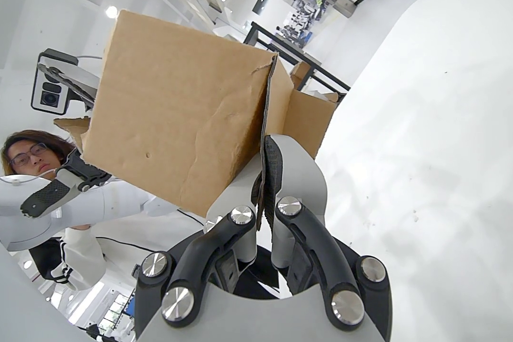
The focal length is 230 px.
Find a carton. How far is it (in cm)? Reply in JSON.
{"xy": [181, 108], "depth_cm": 11.6}
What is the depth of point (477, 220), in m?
0.167
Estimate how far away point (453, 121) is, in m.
0.235
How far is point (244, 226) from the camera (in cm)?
8.3
